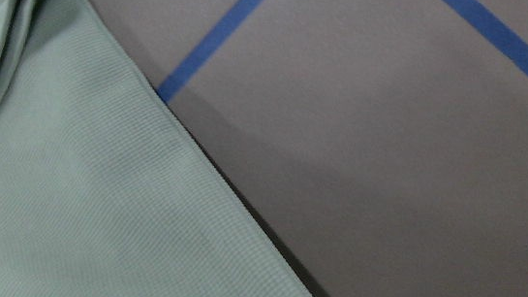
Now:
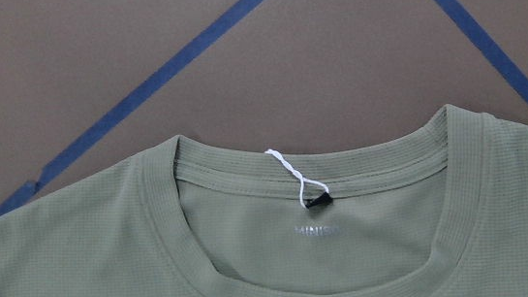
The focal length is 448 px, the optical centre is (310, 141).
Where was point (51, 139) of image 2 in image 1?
out of view
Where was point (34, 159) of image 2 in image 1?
out of view
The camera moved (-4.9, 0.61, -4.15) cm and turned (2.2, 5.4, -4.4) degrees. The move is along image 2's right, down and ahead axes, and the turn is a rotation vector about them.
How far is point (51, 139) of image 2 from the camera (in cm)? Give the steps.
Same point in image 1: out of view, so can't triangulate
Depth by eye ≈ 27.8 cm
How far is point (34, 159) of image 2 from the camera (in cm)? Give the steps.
Same point in image 1: out of view, so can't triangulate
Depth by eye ≈ 27.8 cm
